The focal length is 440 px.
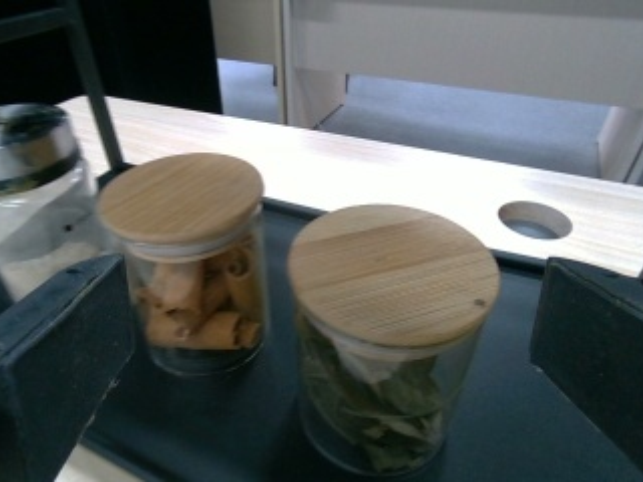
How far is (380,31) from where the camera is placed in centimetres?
155.9

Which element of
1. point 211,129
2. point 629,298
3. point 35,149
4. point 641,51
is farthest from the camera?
point 641,51

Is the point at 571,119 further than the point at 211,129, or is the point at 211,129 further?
the point at 571,119

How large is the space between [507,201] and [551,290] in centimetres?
32.3

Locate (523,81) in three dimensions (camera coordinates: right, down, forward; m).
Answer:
(0.683, -0.543, 1.534)

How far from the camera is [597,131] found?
6.895ft

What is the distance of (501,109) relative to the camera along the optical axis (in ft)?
7.635

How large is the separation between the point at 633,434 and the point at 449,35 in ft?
5.437

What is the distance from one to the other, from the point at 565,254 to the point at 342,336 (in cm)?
25.2

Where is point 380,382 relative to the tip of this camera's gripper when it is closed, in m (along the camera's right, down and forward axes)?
(0.020, 0.042, 0.040)

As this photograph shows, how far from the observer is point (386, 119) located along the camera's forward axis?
223.2 cm

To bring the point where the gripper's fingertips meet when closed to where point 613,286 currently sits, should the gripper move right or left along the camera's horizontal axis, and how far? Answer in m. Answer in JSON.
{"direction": "right", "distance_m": 0.052}

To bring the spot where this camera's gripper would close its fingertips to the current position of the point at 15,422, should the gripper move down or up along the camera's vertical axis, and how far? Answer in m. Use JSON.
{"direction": "down", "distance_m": 0.018}

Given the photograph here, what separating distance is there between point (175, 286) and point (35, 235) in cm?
8.2

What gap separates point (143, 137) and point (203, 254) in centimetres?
37.2

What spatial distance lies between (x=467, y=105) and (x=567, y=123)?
0.480 meters

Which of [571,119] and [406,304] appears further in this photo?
[571,119]

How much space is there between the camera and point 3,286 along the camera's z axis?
0.281 m

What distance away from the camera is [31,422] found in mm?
58

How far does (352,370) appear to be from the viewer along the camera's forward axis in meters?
0.152

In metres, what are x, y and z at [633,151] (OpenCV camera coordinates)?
(1.047, -0.301, 1.543)

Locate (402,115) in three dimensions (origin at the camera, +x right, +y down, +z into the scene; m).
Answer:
(0.413, -0.644, 2.277)

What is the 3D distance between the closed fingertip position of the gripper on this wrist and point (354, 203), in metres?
0.280

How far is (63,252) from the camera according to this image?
219 mm

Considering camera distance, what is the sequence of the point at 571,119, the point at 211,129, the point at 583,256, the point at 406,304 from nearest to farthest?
the point at 406,304
the point at 583,256
the point at 211,129
the point at 571,119

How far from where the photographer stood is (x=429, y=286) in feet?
0.522

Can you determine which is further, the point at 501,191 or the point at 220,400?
the point at 501,191
